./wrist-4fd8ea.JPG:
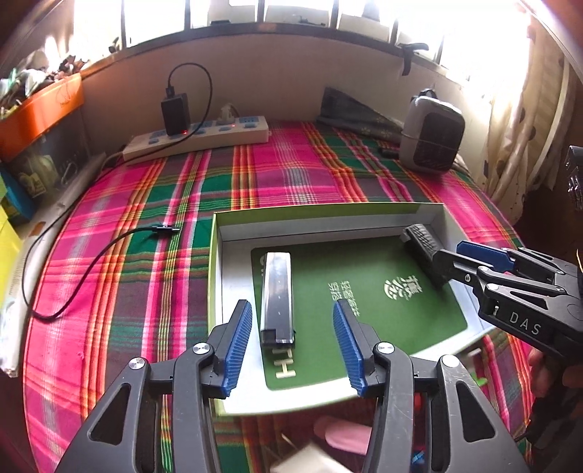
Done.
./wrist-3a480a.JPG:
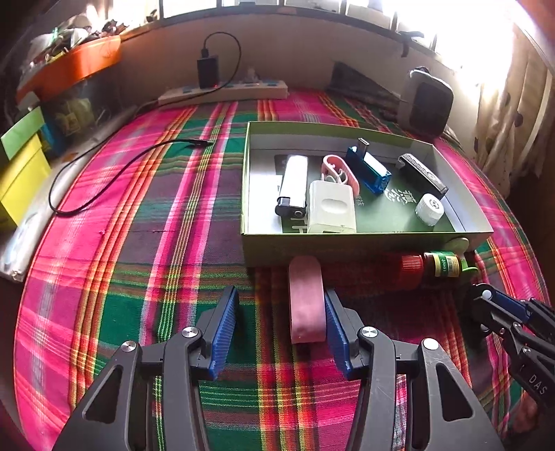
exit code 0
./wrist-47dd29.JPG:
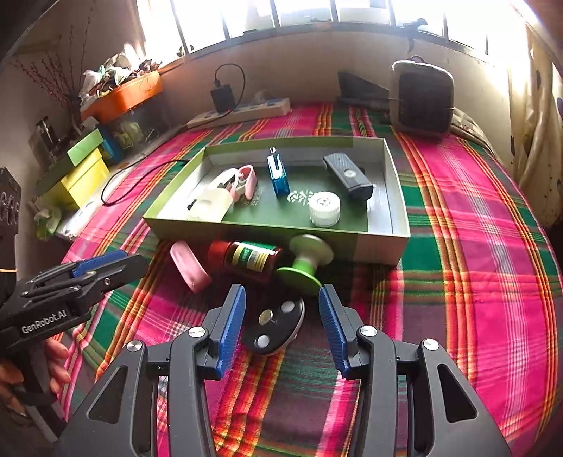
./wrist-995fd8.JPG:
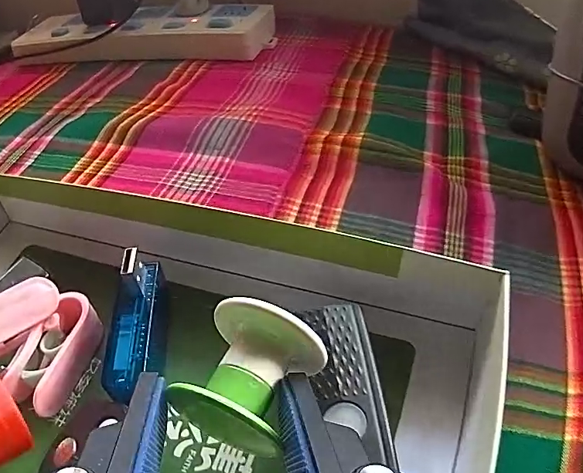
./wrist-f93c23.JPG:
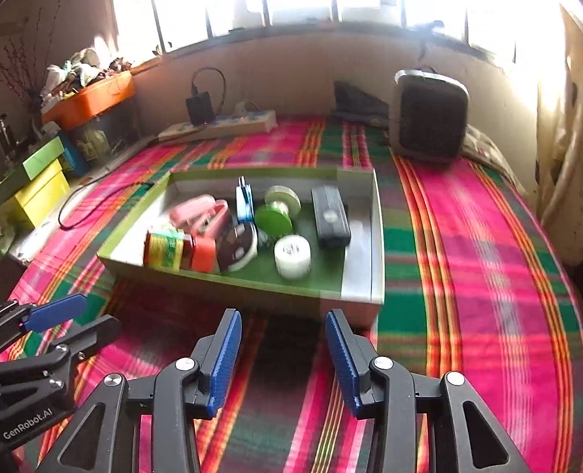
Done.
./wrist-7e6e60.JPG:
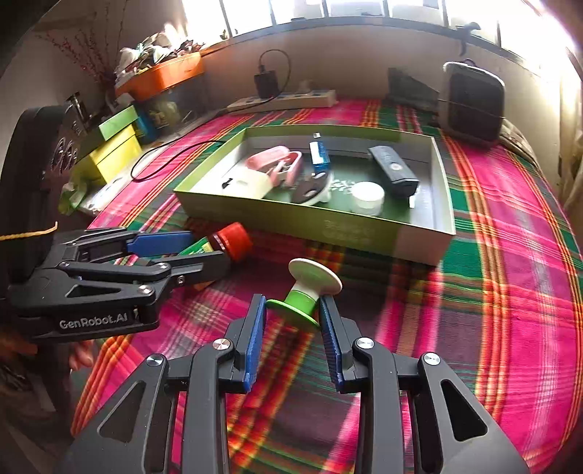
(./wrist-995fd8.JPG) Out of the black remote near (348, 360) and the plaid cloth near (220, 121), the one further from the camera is the plaid cloth.
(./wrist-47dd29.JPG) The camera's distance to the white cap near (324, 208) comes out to 17.5 centimeters.
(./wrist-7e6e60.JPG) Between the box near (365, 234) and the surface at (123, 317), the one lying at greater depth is the box near (365, 234).
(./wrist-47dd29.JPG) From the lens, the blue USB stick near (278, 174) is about 21.2 centimeters away.
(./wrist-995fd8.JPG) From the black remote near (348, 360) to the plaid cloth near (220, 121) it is 19.0 centimeters.
